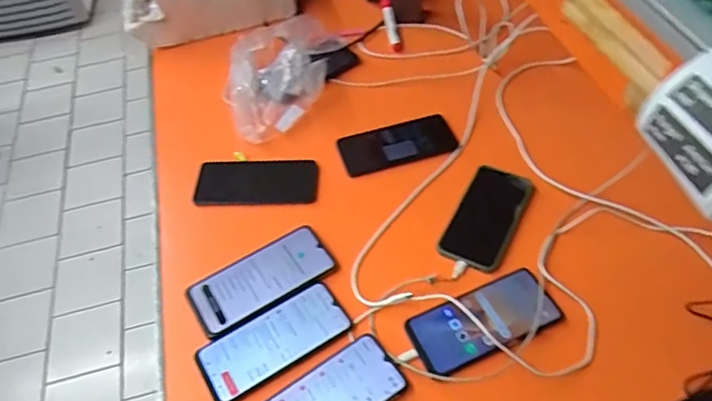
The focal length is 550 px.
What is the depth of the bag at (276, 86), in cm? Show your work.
Opposite edges: (318, 20), (236, 130)
True size across the line of sight ≈ 21.2 cm
Size in pixels = √((318 − 236)² + (130 − 20)²) = 137 px
Distance = focal length × true size / size in pixels = 550 × 21.2 / 137 = 85.1 cm
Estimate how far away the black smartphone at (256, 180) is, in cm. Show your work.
Opposite edges: (196, 183), (318, 181)
True size across the line of sight ≈ 17.0 cm
Size in pixels = √((318 − 196)² + (183 − 181)²) = 122 px
Distance = focal length × true size / size in pixels = 550 × 17.0 / 122 = 76.6 cm
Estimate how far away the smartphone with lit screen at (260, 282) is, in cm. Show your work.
Opposite edges: (196, 316), (322, 243)
True size across the line of sight ≈ 17.5 cm
Size in pixels = √((322 − 196)² + (316 − 243)²) = 146 px
Distance = focal length × true size / size in pixels = 550 × 17.5 / 146 = 65.9 cm
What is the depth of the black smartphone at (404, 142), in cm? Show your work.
Opposite edges: (342, 159), (452, 131)
True size across the line of sight ≈ 16.6 cm
Size in pixels = √((452 − 342)² + (159 − 131)²) = 114 px
Distance = focal length × true size / size in pixels = 550 × 16.6 / 114 = 80.1 cm
